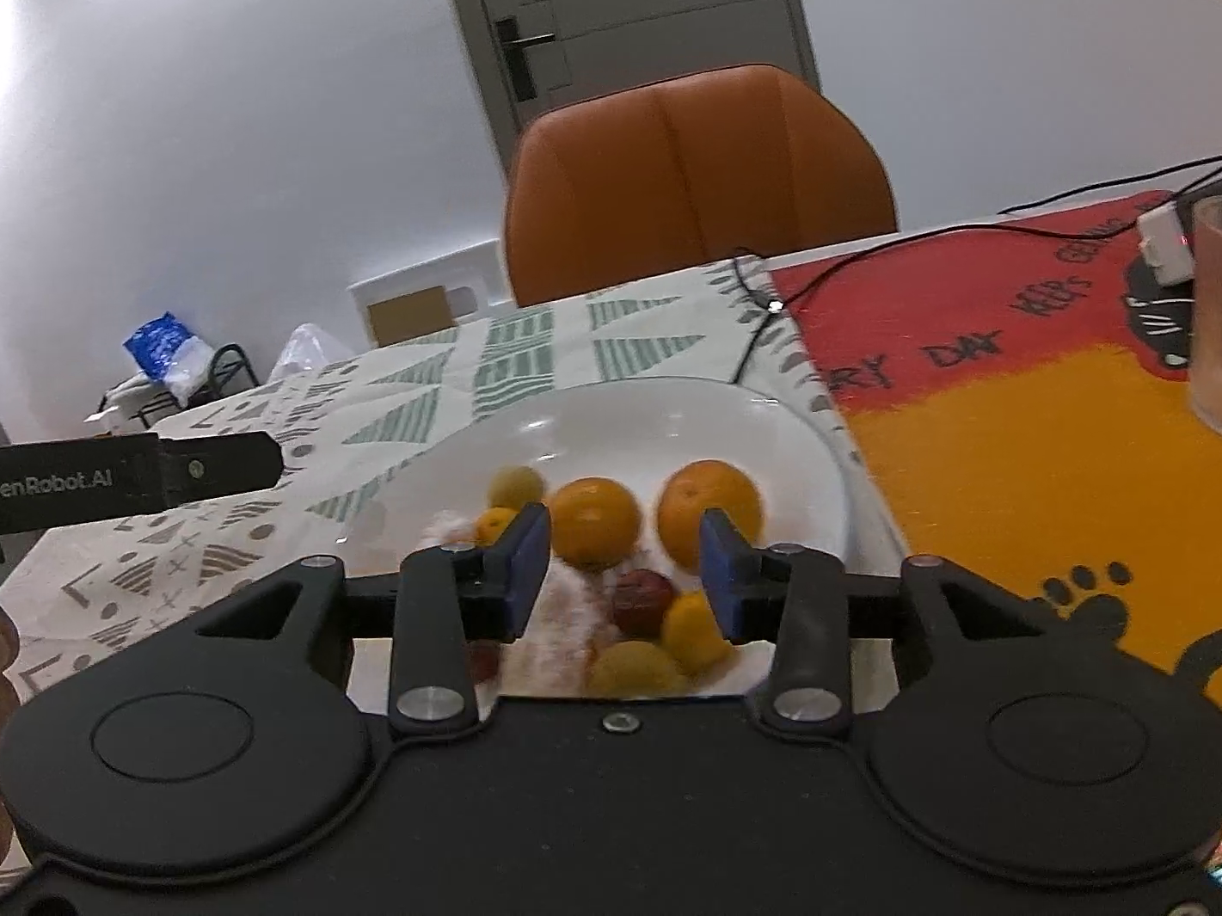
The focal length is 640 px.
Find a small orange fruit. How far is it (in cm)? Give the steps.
Location: (700, 487)
Endpoints: (657, 533), (756, 488)
Apparent size = √((756 − 657)² + (533 − 488)²) = 109 px
Real size ≈ 3.9 cm
Distance from the camera = focal length × real size ÷ apparent size = 640 × 3.9 ÷ 109 = 22.9 cm
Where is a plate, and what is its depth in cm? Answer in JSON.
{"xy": [634, 433], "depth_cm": 30.1}
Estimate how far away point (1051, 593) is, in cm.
18.3
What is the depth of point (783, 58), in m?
1.55
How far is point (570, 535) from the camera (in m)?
0.24
